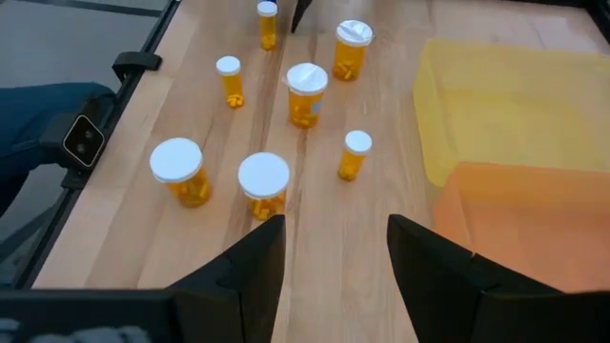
the point at 215,188 camera range = 33.7 cm
the point at 106,108 depth estimate = 37.1 cm
depth offset the point at 113,158 relative to the point at 380,326 = 7.2 cm
deeper of the point at 494,125 and the point at 149,236 = the point at 494,125
the point at 502,13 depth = 54.3 cm
